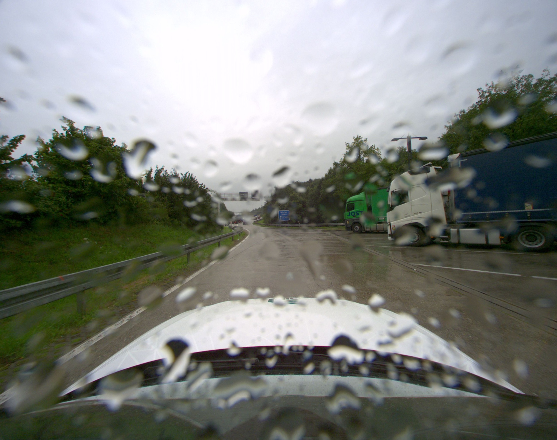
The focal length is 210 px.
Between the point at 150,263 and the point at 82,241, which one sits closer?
the point at 150,263

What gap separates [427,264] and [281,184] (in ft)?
189

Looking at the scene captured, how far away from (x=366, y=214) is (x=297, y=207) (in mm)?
32144

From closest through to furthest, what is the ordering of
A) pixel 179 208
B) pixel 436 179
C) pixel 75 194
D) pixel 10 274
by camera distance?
pixel 10 274 → pixel 75 194 → pixel 436 179 → pixel 179 208

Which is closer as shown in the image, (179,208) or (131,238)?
(131,238)

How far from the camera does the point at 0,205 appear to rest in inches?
205

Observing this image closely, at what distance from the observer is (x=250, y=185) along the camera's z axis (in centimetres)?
4358

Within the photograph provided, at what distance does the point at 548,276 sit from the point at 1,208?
13285 mm

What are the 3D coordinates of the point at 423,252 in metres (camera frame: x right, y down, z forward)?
(6.69, 1.57, 9.85)

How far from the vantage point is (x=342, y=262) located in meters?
7.20

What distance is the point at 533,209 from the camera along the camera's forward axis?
732 cm

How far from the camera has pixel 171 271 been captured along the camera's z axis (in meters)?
6.20

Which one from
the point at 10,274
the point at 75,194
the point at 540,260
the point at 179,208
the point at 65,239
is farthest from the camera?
the point at 179,208

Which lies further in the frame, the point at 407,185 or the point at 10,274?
the point at 407,185

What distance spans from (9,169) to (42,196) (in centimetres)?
185

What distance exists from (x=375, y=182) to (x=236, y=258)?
22.6m

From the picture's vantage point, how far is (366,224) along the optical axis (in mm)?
19262

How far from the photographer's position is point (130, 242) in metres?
9.27

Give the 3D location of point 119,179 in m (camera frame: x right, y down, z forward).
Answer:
(-7.16, -1.72, 9.16)

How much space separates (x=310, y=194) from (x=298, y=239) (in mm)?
53323

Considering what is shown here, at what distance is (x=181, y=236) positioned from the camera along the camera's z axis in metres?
14.0

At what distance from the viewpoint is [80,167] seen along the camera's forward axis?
8.31m

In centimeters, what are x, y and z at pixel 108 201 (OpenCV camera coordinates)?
(-800, -80, 958)
